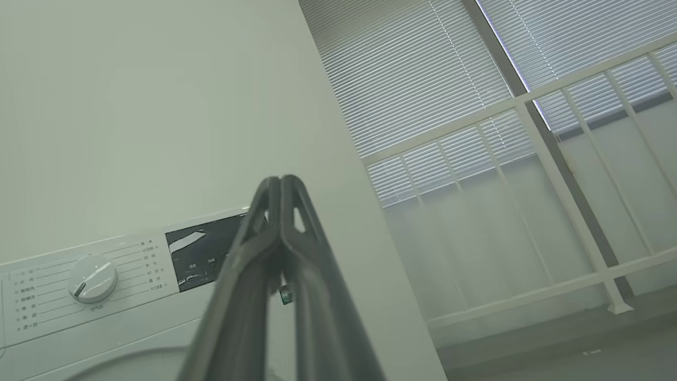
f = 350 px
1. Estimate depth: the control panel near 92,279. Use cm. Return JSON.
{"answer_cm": 40}
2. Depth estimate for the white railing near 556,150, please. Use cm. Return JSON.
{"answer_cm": 168}
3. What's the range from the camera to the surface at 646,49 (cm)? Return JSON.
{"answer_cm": 154}
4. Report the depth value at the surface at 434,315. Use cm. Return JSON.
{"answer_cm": 188}
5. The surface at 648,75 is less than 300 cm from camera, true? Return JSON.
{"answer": true}
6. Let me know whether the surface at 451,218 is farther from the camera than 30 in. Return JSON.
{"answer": true}
